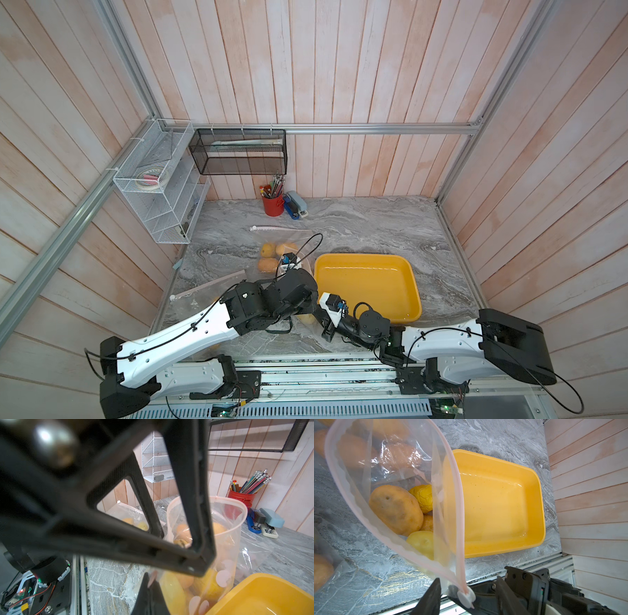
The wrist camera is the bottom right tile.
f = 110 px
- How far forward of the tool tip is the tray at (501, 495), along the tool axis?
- 0.328 meters in the pointing direction.
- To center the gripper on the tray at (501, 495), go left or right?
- Pretty sure it's right.
